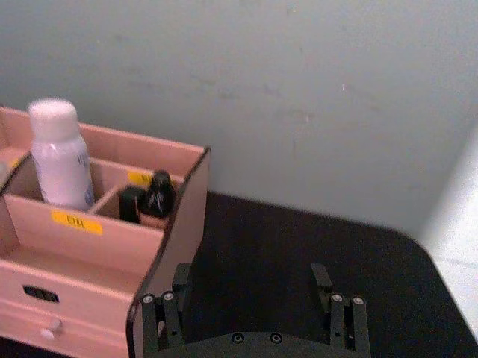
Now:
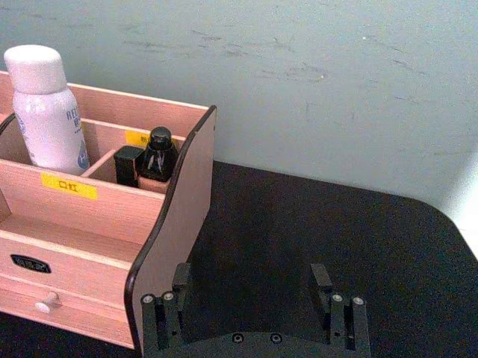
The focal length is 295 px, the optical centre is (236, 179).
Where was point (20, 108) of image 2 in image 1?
[38, 153]
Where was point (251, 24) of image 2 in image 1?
[243, 71]
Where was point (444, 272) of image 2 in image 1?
[419, 300]
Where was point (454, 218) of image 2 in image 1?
[431, 246]
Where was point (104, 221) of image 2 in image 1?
[106, 254]
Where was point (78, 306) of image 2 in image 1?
[80, 333]
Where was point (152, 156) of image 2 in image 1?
[153, 196]
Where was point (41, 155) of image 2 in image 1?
[52, 193]
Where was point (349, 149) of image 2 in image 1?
[332, 182]
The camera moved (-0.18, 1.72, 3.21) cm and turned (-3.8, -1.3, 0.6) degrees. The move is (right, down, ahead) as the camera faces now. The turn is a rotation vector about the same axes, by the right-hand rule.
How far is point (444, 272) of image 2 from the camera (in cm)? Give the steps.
Same point in image 1: (419, 300)
Lens distortion: small
Without the rotation = (419, 300) rotated by (3.8, 1.3, -0.6) degrees = (425, 277)
Shift in x = 425 - 444 = -19 px
Pixels from centre = 425 - 236 = 189 px
Depth = (focal length × move right - pixels from centre × move ahead) / shift = (295 × (-0.18) - 189 × 3.21) / (-19) = (-53.1 - 606.69) / (-19) = -659.79 / (-19) = 34.7 cm
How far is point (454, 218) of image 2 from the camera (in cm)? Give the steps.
Same point in image 1: (431, 246)
Lens distortion: small
Without the rotation = (431, 246) rotated by (3.8, 1.3, -0.6) degrees = (439, 224)
Shift in x = 439 - 454 = -15 px
Pixels from centre = 439 - 236 = 203 px
Depth = (focal length × move right - pixels from centre × move ahead) / shift = (295 × (-0.18) - 203 × 3.21) / (-15) = (-53.1 - 651.63) / (-15) = -704.73 / (-15) = 47.0 cm
